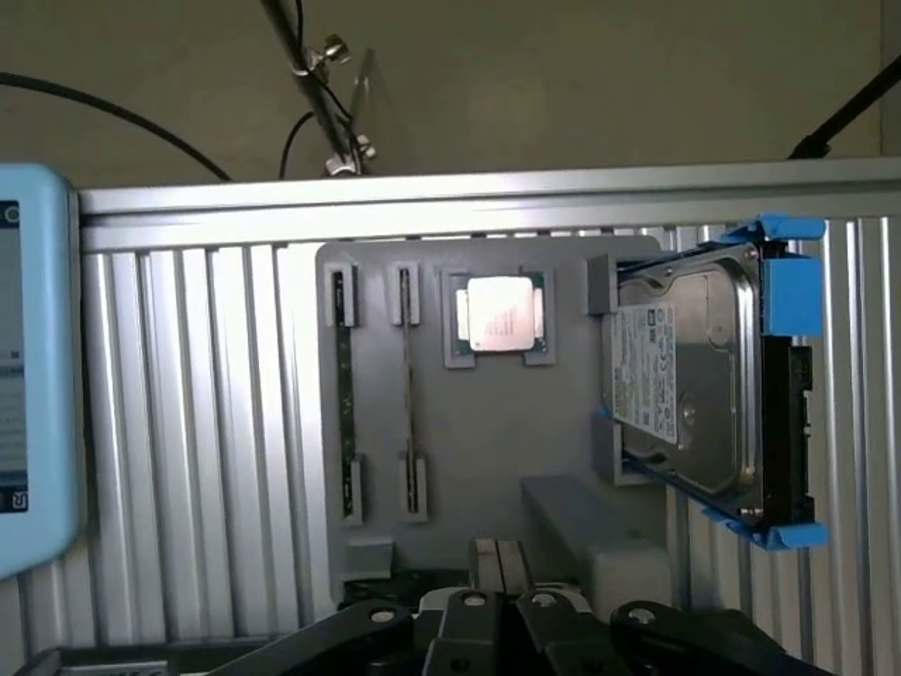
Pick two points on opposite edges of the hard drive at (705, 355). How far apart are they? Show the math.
Real span ≈ 10.2 cm
Edge pixels: (701, 249), (711, 505)
Apparent span = √((711 − 701)² + (505 − 249)²) = 256 px
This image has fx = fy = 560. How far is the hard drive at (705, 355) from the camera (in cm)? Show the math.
Depth = focal length × real span / apparent span = 560 × 10.2 / 256 = 22.3 cm
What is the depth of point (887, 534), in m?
0.36
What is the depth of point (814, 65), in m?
1.23
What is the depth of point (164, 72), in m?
1.15
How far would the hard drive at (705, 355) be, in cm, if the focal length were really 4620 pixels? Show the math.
Depth = focal length × real span / apparent span = 4620 × 10.2 / 256 = 184.1 cm
